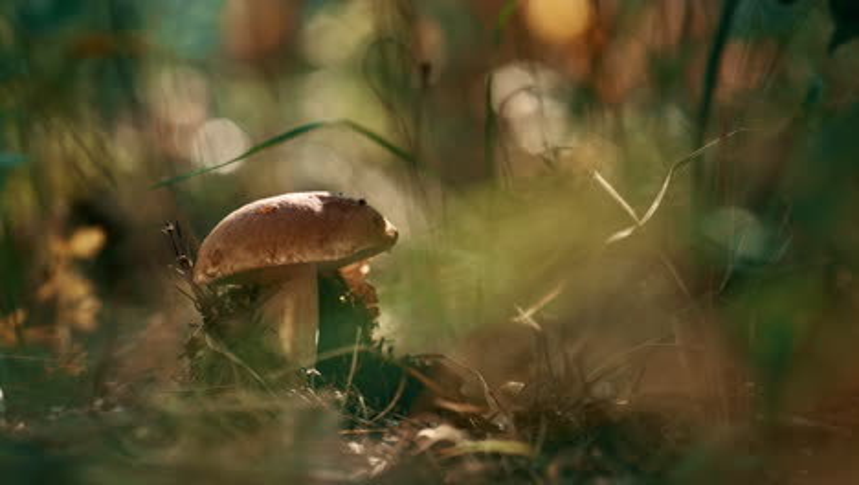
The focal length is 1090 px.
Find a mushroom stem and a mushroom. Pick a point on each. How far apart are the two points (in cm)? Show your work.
Mushroom stem: at (294, 313), depth: about 48.9 cm
Mushroom: at (292, 258), depth: about 46.6 cm
Difference across the image: about 2.5 cm
Depth difference = 48.9 - 46.6 = 2.3 cm
Straight-line distance = sqrt(difference across the image^2 + depth difference^2) = sqrt(2.5^2 + 2.3^2) = 3.4 cm
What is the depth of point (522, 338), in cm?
49.3
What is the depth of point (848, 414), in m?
0.403
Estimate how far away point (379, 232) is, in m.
0.488
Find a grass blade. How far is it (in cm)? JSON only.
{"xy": [289, 138], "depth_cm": 42.7}
